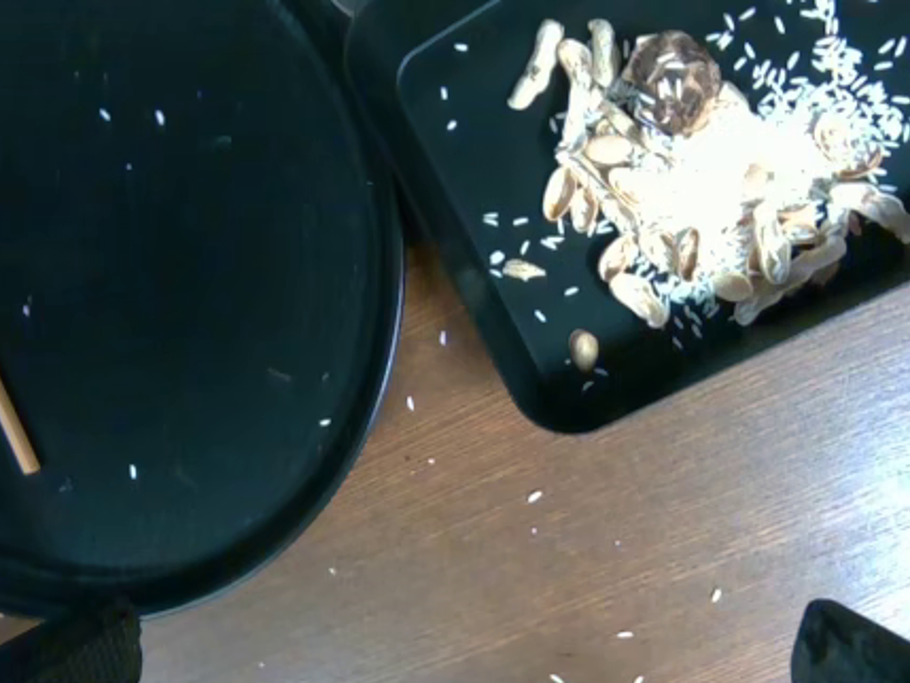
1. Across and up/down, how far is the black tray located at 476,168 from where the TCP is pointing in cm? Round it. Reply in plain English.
0 cm right and 3 cm up to line up with the black tray located at 476,168.
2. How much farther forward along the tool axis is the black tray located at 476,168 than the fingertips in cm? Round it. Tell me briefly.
It's 24 cm.
